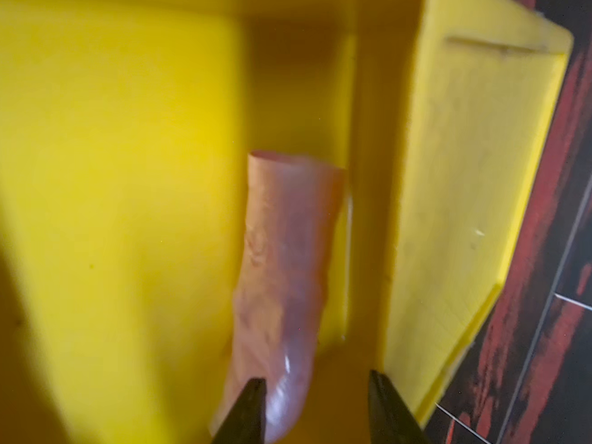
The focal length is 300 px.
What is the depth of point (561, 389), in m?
0.335
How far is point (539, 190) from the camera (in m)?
0.312
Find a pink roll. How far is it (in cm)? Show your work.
Location: (288, 321)
Endpoints: (233, 294), (323, 306)
Size in pixels = √((323 - 233)² + (306 - 294)²) = 91 px
Physical size ≈ 3.5 cm
Distance = focal length × physical size / size in pixels = 300 × 3.5 / 91 = 11.5 cm
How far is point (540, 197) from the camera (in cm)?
31.3
